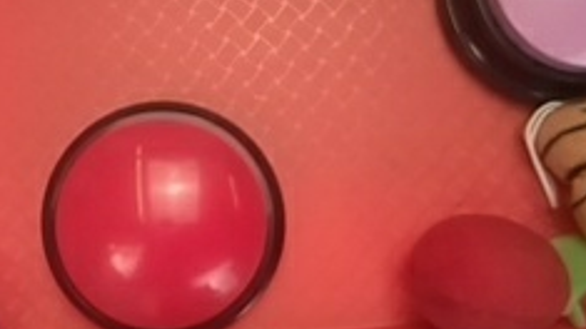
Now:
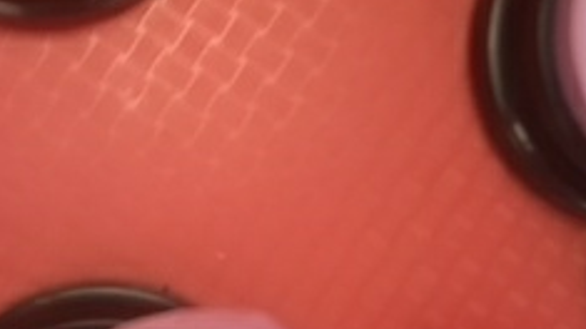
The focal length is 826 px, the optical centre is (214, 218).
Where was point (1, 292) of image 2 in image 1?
[108, 107]
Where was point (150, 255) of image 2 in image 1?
[208, 93]
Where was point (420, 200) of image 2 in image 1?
[394, 76]
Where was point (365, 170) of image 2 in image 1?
[357, 52]
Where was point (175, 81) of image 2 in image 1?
out of view
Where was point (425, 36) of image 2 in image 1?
out of view
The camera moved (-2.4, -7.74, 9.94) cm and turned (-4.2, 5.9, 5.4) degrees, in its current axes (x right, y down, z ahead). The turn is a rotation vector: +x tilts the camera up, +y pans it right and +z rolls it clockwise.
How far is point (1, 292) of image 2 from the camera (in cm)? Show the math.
In image 1: (108, 107)
Lens distortion: small
Without the rotation = (108, 107) rotated by (4.2, -5.9, -5.4) degrees = (5, 57)
Disparity in y = 57 - 292 = -235 px
Pixels from centre = 57 - 218 = -161 px
Depth = (focal length * move down - pixels from centre * move ahead) / disparity = (826 * (-7.74) - (-161) * 9.94) / (-235) = (-6393.24 - (-1600.34)) / (-235) = -4792.9 / (-235) = 20.4 cm
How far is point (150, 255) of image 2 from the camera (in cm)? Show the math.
In image 1: (208, 93)
Lens distortion: small
Without the rotation = (208, 93) rotated by (4.2, -5.9, -5.4) degrees = (107, 34)
Disparity in y = 34 - 255 = -221 px
Pixels from centre = 34 - 218 = -184 px
Depth = (focal length * move down - pixels from centre * move ahead) / disparity = (826 * (-7.74) - (-184) * 9.94) / (-221) = (-6393.24 - (-1828.96)) / (-221) = -4564.28 / (-221) = 20.7 cm
